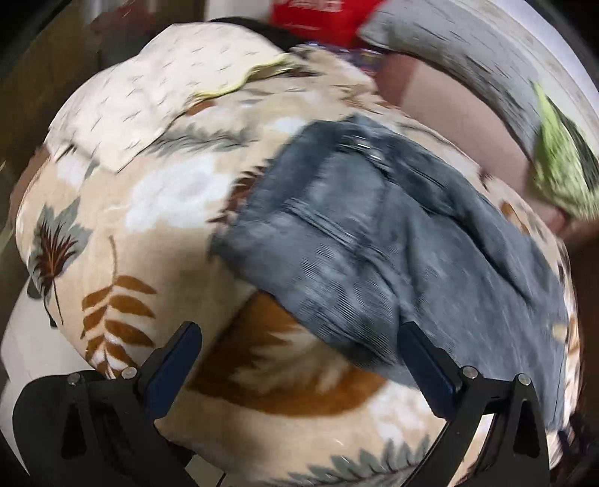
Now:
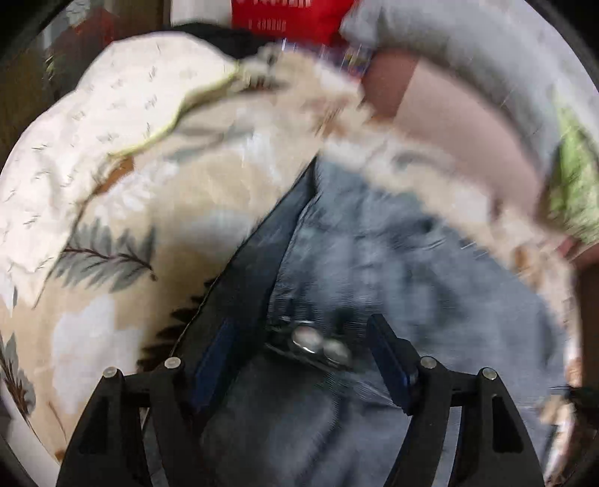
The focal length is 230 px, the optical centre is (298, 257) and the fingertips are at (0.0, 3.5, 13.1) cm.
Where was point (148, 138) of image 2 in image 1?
[221, 90]
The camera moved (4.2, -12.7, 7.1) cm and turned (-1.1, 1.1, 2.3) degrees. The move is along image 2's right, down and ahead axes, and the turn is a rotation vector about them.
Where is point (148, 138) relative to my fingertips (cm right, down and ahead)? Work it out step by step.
In image 1: (221, 90)
Lens distortion: too large to triangulate
Depth ~ 20.6 cm
Right of the camera ~ -18.1 cm
Down from the camera ~ -14.3 cm
From the fingertips = (right, down, depth) - fingertips = (-18.1, -14.3, 20.6) - (0.0, 3.5, 13.1) = (-18.1, -17.8, 7.5) cm
Between the fingers? no
